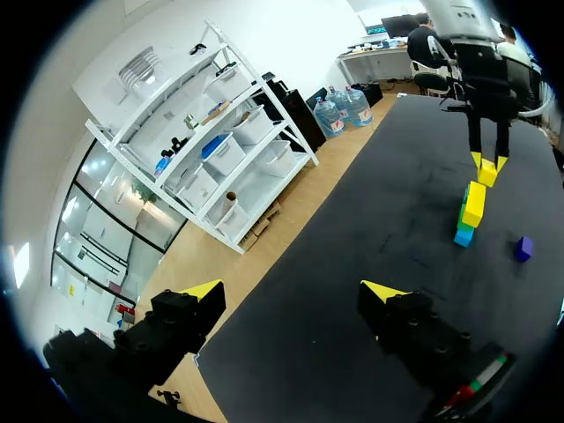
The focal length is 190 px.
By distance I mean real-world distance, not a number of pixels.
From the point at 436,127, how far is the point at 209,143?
1571 mm

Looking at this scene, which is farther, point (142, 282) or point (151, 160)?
point (142, 282)

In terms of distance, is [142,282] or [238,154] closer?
[238,154]

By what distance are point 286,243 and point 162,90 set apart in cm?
150.0

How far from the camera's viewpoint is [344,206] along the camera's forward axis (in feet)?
1.33

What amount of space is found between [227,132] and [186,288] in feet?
5.43

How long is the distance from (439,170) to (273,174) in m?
1.49

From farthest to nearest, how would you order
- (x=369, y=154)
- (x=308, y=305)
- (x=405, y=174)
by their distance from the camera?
(x=369, y=154), (x=405, y=174), (x=308, y=305)

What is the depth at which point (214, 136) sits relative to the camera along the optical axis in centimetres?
148.3

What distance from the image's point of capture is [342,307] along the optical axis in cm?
28.1

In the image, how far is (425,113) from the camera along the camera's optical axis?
42.6 cm

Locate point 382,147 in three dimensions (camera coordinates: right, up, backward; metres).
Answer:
(0.255, 0.188, -0.444)

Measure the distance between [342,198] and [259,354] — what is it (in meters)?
0.39

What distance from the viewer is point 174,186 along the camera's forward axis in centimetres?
143.0

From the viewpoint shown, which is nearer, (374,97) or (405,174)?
(405,174)

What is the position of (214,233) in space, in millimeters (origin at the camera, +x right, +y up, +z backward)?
(-600, -139, -1375)

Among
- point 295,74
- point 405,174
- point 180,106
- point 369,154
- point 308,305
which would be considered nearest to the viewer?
point 308,305

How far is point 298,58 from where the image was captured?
1.63 meters

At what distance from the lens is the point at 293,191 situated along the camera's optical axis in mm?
1711

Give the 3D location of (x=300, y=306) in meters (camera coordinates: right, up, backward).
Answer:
(0.019, -0.171, -0.320)

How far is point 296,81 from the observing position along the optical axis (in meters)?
1.76

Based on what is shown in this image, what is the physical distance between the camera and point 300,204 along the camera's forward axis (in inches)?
61.29

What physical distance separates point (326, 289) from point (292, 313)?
3.19 inches
